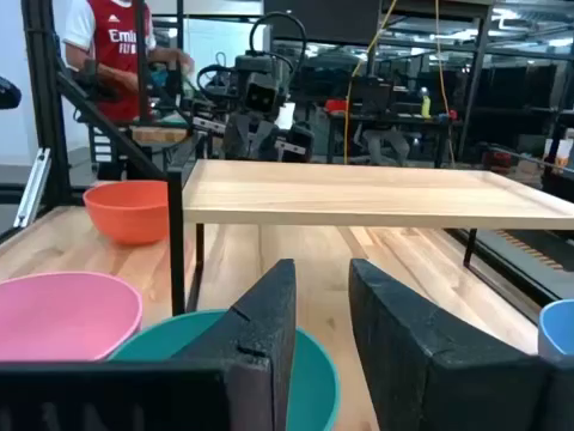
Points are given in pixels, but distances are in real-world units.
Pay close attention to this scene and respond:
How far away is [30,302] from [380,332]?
0.36 m

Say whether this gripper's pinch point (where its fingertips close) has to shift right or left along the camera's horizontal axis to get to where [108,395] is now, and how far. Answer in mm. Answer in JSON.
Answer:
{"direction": "left", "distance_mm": 28}

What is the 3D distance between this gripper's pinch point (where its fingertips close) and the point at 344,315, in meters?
0.35

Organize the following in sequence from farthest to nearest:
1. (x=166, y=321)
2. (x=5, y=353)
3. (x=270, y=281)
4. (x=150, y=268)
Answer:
(x=150, y=268) > (x=5, y=353) > (x=166, y=321) > (x=270, y=281)

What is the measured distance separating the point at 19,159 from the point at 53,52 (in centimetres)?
350.9

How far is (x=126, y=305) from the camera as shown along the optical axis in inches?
12.92

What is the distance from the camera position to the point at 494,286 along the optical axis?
20.42 inches

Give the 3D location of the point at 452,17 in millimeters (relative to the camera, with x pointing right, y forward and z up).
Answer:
(1739, 4052, 2075)

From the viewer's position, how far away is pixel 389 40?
161.99 inches

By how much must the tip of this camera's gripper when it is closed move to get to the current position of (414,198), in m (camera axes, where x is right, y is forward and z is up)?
(0.114, 0.274, 0.036)

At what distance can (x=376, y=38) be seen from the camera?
4022 mm

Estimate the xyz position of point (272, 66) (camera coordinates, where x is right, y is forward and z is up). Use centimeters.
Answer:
(-2.2, 58.1, 22.1)

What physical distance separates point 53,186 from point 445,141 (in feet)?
13.63

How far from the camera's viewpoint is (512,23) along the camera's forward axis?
3995 mm

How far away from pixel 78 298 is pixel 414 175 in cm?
38.9

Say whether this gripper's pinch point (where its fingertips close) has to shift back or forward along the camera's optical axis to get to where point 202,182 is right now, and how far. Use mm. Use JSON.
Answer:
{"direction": "forward", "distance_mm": 281}

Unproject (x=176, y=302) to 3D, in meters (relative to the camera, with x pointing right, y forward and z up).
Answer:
(-0.094, 0.335, -0.074)

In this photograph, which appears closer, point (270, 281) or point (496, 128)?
point (270, 281)

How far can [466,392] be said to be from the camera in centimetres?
5.1

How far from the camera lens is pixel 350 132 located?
4115mm

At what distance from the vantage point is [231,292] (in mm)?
474

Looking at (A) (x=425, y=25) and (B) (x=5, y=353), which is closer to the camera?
(B) (x=5, y=353)

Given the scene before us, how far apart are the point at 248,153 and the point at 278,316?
49.3 centimetres

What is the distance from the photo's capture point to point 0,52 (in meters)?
3.09

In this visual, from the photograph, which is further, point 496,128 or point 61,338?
point 496,128

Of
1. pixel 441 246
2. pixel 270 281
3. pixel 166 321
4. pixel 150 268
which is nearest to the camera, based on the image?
pixel 270 281

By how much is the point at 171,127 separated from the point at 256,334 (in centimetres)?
194.1
